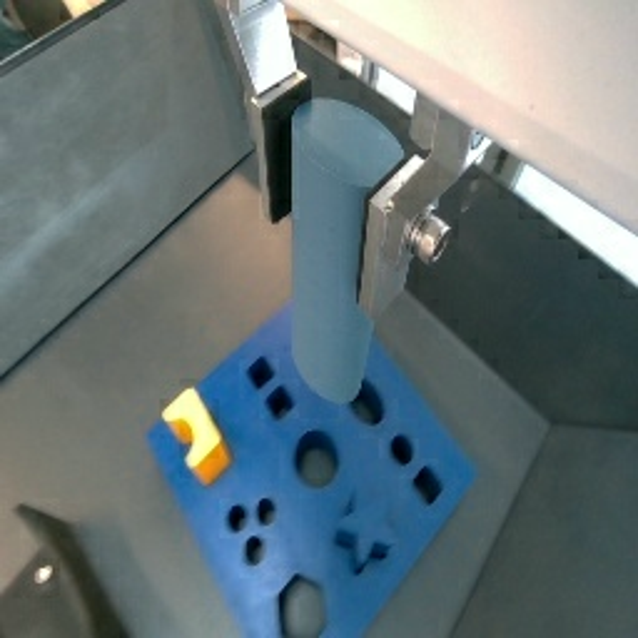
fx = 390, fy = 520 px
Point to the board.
column 437, row 474

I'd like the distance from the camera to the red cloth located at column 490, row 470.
I'd need a view that shows the red cloth, and this one doesn't.

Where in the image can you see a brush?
I can't spot any brush.

